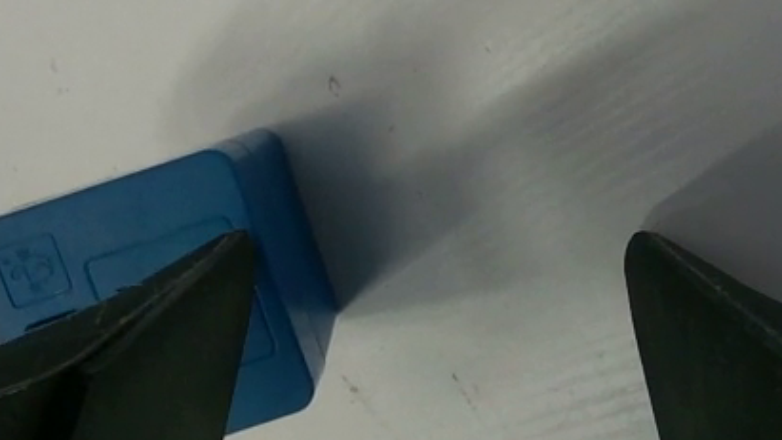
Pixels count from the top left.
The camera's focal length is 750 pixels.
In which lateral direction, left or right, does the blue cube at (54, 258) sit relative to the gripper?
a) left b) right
a

